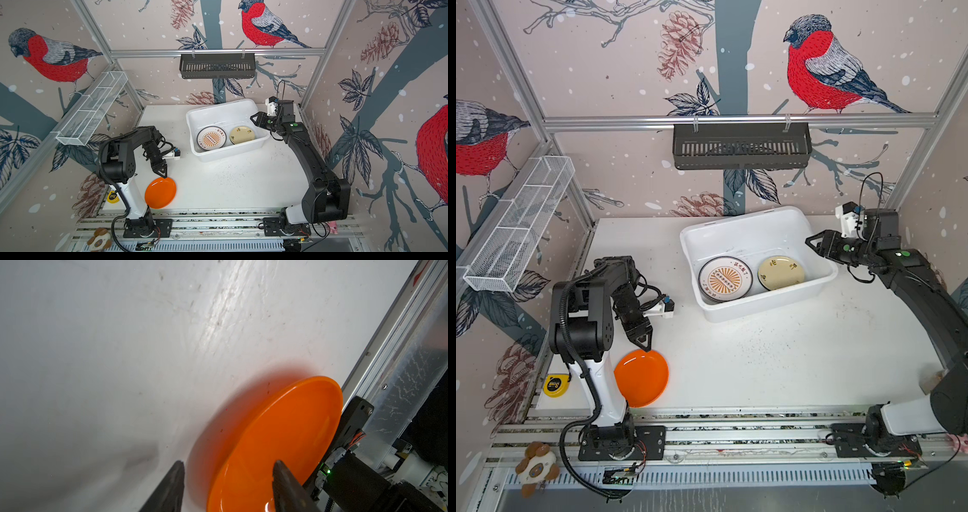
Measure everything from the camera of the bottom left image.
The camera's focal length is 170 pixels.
(1) left or right for the orange plate at (276,437)
[A] left [B] right
Solution: [B]
(2) Advance the TCP 2.2 centimetres along its approach direction: would it remain short of the orange plate at (276,437)?
[A] No [B] Yes
Solution: [B]
